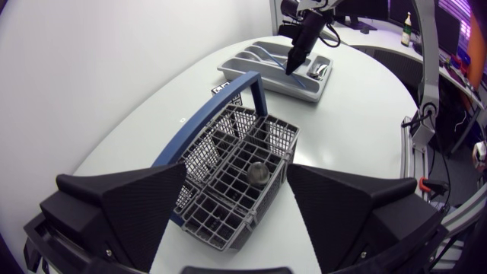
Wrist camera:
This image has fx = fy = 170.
(1) Checking: how far is the basket near (227, 221) from my camera right now?
Solution: 20 centimetres
(2) Checking: how far is the metal utensil near (259, 174) from my camera right now?
Solution: 20 centimetres
(3) Width of the metal utensil near (259, 174) please.
Solution: 3 centimetres
